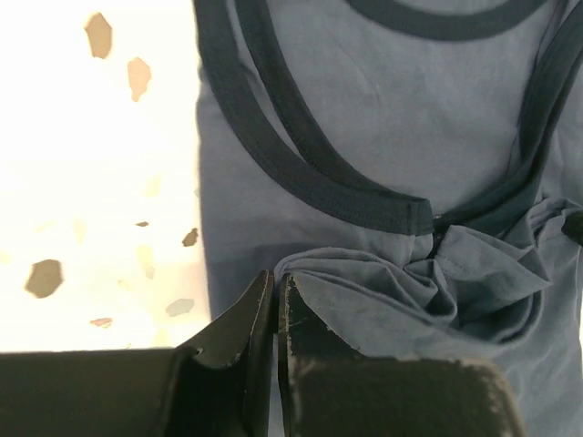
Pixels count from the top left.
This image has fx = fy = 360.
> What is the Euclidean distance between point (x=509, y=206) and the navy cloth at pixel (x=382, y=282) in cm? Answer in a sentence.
My estimate is 9.3 cm.
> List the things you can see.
A dark blue-grey piece of fabric with darker bands, a white speckled surface, and black gripper fingers.
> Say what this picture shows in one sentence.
A close view of a black gripper at a folded part of a dark blue-grey fabric item lying on a white speckled surface.
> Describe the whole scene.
A dark blue-grey piece of fabric with darker bands lies on a white surface speckled with brown, tan and grey patches. Black gripper fingers reach in from the bottom of the view, and the fabric is bunched into folds near their tips. The white surface shows along the left side, while the fabric fills most of the rest.
